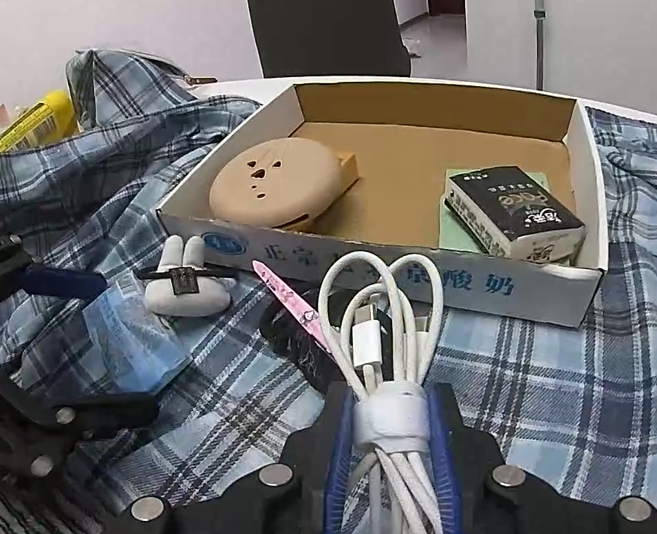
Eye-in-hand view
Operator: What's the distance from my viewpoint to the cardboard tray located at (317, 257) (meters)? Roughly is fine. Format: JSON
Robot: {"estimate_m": 0.21}
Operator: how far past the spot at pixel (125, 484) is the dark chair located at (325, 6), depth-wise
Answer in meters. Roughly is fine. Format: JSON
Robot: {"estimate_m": 0.76}
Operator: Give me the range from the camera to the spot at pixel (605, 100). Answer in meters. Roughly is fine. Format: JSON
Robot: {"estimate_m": 1.05}
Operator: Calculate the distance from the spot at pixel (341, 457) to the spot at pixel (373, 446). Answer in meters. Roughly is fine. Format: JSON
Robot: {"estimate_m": 0.02}
